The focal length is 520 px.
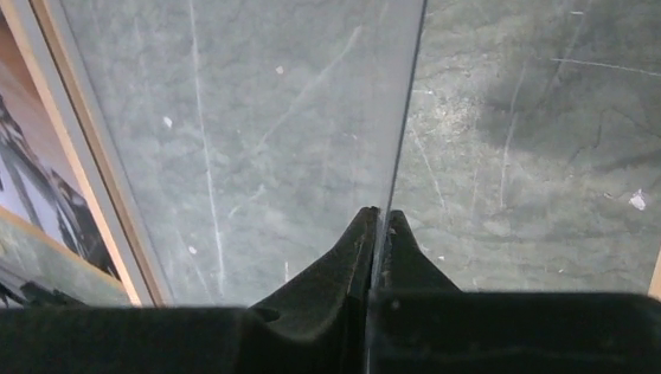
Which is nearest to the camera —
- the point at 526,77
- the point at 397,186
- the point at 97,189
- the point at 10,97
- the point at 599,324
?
the point at 599,324

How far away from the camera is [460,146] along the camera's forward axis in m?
0.165

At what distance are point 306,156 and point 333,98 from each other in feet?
0.118

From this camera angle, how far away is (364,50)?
0.170 metres

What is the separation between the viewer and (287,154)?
0.227m

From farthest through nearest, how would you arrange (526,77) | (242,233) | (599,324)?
(242,233)
(526,77)
(599,324)

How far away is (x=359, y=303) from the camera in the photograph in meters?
0.083

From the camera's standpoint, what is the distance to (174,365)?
33 millimetres

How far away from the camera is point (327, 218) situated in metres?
0.231

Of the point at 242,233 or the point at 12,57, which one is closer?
the point at 242,233

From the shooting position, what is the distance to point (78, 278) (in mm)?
536

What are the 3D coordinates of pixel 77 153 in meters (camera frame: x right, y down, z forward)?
(-0.150, -0.021, 0.330)

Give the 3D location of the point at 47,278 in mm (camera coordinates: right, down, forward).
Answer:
(-306, 99, 616)

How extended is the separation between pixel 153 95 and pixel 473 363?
0.266 meters

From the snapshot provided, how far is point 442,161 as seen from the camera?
0.173m

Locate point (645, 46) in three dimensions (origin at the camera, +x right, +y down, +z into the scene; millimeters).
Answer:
(76, -34, 114)

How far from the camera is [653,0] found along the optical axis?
0.108m

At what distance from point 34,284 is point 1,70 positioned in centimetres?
36.8

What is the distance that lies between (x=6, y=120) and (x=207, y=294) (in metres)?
0.214

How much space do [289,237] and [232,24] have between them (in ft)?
0.343

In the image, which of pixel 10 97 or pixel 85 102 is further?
pixel 10 97

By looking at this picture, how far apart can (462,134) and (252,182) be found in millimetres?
123

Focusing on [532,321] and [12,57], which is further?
[12,57]
